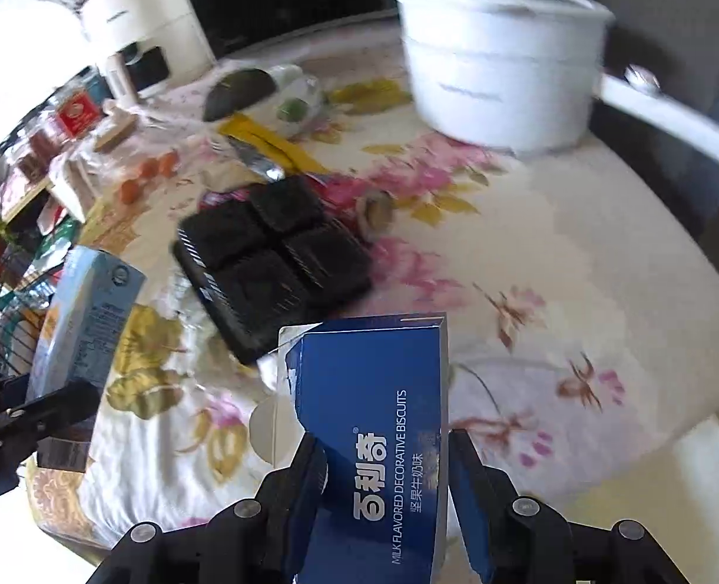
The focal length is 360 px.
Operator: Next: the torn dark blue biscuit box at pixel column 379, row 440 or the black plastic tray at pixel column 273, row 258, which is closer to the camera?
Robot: The torn dark blue biscuit box
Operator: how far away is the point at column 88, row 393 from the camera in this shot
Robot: Approximately 138 mm
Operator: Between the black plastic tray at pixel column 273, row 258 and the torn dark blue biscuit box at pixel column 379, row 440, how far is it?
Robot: Approximately 151 mm
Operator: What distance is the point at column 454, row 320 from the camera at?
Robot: Approximately 244 mm
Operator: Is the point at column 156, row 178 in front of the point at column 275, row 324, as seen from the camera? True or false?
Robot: False
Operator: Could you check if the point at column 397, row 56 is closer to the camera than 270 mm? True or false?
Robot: False
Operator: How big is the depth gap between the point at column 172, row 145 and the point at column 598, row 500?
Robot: Approximately 330 mm
